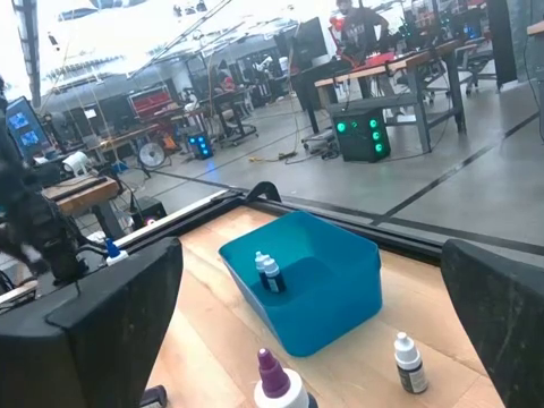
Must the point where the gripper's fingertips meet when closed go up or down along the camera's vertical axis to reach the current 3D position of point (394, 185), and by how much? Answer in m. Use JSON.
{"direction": "up", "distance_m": 0.159}

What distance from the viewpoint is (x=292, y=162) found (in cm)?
398.6

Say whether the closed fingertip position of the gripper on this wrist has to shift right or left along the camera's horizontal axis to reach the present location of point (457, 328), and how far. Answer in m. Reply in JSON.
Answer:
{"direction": "right", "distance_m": 0.151}

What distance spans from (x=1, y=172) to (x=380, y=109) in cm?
323.3

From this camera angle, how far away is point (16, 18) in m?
3.614

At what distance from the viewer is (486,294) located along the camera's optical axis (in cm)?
8.6

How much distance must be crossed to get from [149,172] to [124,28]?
165.7cm

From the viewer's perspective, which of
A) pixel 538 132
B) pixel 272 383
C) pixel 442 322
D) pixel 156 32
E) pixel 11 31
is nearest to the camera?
pixel 272 383

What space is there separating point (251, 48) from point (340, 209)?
2.702m

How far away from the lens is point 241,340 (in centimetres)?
40.0

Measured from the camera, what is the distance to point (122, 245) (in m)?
0.758

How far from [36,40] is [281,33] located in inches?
103.38

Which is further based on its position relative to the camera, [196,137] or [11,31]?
[196,137]

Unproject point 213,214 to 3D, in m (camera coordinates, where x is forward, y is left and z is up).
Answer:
(0.807, 0.128, -0.023)

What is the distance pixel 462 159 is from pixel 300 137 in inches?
82.77

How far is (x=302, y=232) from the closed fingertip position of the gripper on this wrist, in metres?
0.404

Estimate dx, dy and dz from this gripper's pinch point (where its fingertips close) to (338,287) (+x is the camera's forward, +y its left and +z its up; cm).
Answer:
(23.8, -5.1, -6.1)

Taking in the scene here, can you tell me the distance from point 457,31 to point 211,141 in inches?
119.05

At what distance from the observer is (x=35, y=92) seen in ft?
12.780

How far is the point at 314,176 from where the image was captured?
350.0 cm

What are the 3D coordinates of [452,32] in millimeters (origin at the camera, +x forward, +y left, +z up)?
(3669, -1844, 1750)

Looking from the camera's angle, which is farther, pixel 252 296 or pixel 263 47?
pixel 263 47

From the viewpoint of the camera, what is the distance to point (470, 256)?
9.2cm

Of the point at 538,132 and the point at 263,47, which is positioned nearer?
the point at 538,132

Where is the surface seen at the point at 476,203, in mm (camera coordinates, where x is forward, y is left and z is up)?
(2139, -1209, 4)

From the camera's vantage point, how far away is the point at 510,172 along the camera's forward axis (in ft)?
7.733

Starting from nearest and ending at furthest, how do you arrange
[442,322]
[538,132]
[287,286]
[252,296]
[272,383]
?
[272,383]
[442,322]
[252,296]
[287,286]
[538,132]
